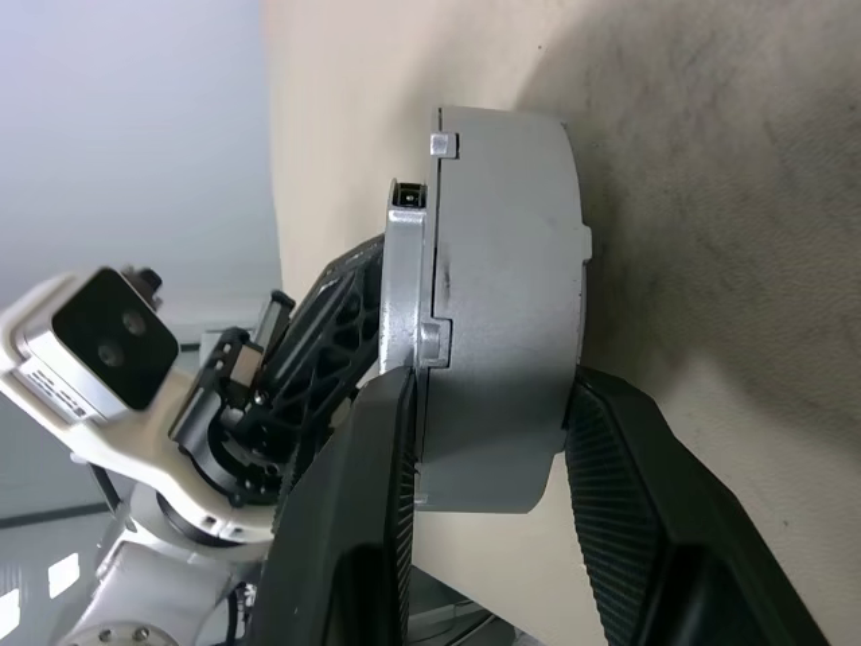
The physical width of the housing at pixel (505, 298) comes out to 1.0 inches.
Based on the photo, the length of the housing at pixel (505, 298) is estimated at 3.0 inches.
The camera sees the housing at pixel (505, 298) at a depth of 3.3 inches.
